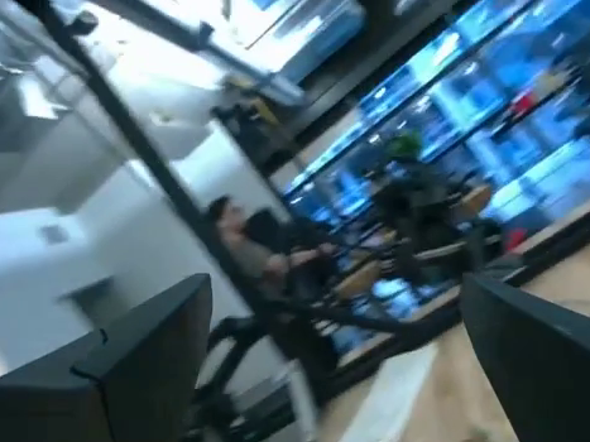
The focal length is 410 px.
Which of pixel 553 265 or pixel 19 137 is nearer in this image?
pixel 553 265

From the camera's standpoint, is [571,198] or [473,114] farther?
[473,114]

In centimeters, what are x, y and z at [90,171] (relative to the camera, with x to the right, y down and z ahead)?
(-167.9, -41.1, 342.2)

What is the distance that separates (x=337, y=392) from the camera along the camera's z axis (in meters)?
0.800

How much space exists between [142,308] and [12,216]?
3.824 metres

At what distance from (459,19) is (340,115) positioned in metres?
1.244

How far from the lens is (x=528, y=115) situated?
10.651ft

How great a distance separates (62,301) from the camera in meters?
3.120

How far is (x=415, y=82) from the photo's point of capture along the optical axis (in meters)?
3.485

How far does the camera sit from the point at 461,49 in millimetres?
3358

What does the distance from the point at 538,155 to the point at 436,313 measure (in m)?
3.122

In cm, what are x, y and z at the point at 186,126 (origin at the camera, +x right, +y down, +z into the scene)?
(-92.5, -80.4, 354.4)

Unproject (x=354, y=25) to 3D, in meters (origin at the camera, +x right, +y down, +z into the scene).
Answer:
(0.514, -1.684, 3.519)

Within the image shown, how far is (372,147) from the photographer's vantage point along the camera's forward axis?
3.606m

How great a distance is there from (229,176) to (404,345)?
3.046 meters

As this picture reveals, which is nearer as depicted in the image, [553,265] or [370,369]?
[553,265]

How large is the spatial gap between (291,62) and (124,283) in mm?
2365

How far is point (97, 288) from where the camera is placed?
11.271 feet

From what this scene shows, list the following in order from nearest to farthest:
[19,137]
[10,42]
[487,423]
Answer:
1. [487,423]
2. [10,42]
3. [19,137]

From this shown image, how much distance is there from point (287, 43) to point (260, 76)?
469mm

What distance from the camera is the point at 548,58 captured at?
318.1 cm

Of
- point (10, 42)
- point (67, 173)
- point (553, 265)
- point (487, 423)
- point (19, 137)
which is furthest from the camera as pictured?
point (67, 173)

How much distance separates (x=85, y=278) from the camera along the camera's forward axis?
3375mm
